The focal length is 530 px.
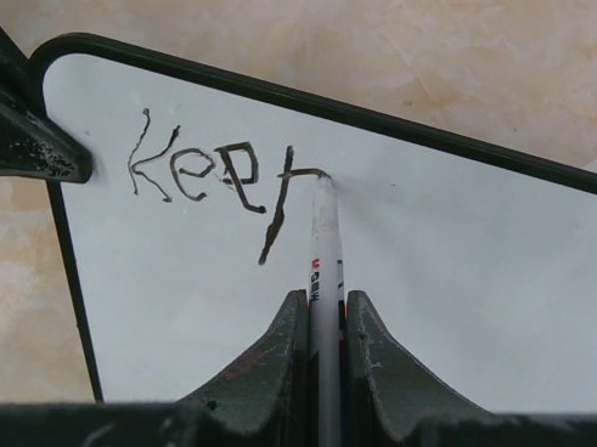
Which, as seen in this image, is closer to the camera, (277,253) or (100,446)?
(100,446)

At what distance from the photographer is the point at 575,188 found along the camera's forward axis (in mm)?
162

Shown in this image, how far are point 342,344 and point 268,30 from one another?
35.9cm

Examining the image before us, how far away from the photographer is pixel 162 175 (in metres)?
0.200

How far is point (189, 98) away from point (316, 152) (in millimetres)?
45

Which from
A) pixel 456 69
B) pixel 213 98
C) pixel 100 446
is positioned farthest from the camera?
pixel 456 69

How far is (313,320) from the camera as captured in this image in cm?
11.2

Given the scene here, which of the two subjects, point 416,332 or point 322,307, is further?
point 416,332

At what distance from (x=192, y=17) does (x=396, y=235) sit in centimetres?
30.5

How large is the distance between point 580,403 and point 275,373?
0.209 meters

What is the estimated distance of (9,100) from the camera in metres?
0.186

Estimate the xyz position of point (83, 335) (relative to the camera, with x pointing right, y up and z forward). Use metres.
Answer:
(-0.112, -0.059, 0.285)

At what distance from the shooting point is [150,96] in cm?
17.8

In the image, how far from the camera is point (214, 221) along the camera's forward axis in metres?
0.209

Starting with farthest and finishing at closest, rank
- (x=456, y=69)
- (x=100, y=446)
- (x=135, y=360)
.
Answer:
(x=456, y=69)
(x=135, y=360)
(x=100, y=446)

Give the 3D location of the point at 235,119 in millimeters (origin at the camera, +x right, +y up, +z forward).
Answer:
(-20, 34, 176)

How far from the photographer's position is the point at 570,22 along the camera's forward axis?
406mm

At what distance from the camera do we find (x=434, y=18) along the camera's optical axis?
1.348ft

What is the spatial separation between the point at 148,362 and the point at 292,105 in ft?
0.593

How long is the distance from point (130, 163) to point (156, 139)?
18 mm

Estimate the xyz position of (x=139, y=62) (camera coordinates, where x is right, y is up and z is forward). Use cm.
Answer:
(-5.0, 5.1, 17.2)

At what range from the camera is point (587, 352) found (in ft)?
0.687

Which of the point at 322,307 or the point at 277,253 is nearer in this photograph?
the point at 322,307
